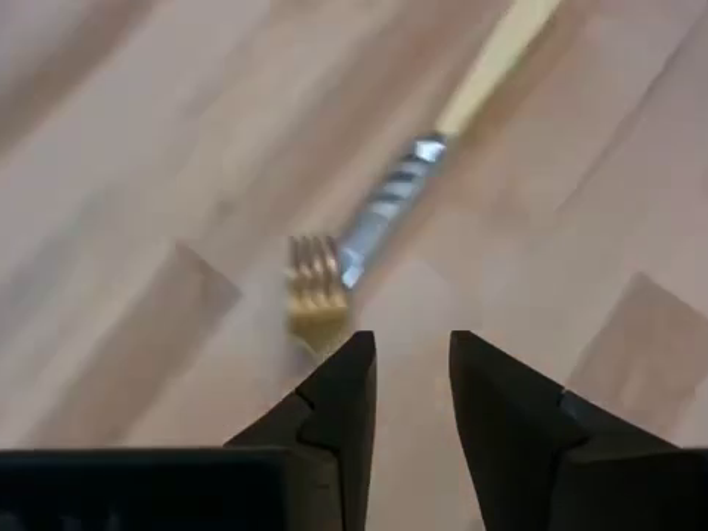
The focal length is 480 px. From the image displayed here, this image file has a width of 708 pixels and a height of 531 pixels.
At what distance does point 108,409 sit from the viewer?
203 millimetres

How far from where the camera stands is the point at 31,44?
0.812ft

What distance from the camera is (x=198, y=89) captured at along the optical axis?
0.782 ft

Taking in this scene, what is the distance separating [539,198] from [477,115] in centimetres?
5.0

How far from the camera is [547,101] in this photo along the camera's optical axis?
23.0cm

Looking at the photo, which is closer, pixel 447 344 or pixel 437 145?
pixel 447 344

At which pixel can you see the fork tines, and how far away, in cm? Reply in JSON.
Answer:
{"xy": [317, 288], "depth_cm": 20.6}

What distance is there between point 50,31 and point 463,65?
8.34 inches

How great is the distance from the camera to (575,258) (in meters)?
0.211

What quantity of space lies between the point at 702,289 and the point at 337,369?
20.0 centimetres

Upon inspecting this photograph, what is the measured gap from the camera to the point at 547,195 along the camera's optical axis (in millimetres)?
219

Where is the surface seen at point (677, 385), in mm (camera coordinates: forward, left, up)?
(197, -137, -51)

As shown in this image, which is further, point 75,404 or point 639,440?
point 75,404

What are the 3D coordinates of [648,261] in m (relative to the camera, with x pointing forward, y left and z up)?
(0.210, -0.132, 0.002)

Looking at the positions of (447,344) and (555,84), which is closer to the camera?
(447,344)

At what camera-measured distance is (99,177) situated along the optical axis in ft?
0.751

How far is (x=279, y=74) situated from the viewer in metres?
0.239
